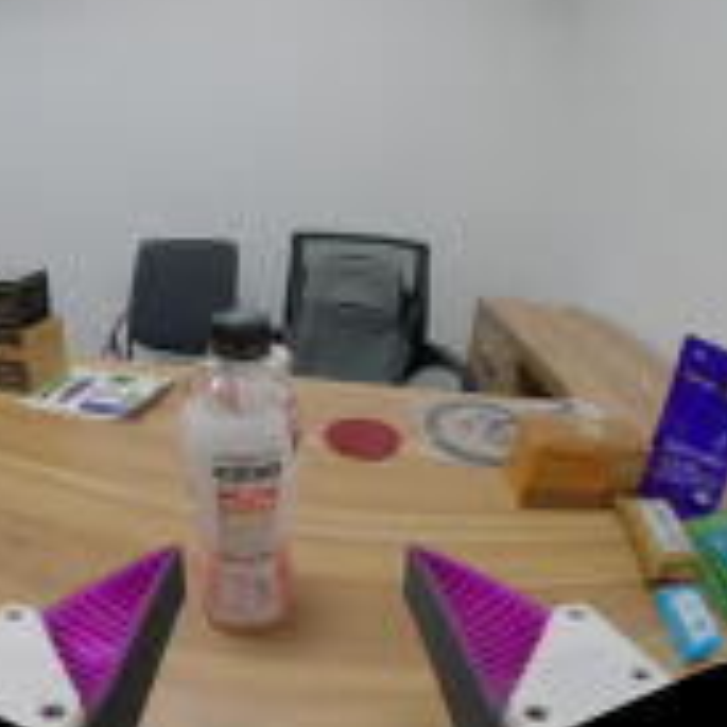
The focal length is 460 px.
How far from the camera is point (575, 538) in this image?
15.51 inches

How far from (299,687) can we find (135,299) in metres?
1.495

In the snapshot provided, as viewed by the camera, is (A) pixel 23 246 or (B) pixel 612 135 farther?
(A) pixel 23 246

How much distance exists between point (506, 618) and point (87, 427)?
20.51 inches

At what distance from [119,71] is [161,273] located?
3.034ft

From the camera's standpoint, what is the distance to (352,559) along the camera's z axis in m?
0.353

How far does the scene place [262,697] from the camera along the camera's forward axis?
8.71 inches

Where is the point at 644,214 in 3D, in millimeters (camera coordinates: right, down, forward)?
(867, -447, 1153)

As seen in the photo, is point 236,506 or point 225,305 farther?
point 225,305

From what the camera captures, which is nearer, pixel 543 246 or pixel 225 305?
pixel 225 305

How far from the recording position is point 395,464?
0.494 m

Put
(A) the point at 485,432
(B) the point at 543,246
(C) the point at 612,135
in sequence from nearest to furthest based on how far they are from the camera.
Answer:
(A) the point at 485,432 < (C) the point at 612,135 < (B) the point at 543,246

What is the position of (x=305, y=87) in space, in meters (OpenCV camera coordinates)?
(-0.181, -1.024, 1.490)

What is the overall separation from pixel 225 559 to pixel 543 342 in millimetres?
931

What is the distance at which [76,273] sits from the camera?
1685 mm

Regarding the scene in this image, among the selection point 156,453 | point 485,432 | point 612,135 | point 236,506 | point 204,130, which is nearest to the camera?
point 236,506

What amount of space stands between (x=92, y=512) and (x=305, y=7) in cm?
181.3

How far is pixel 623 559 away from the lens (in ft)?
1.186

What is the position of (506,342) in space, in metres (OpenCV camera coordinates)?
(0.363, -0.055, 1.134)

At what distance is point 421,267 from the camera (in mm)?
1361

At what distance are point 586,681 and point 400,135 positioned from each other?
175.6cm

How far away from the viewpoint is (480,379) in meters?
1.328

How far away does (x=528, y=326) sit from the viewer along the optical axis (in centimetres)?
113.8
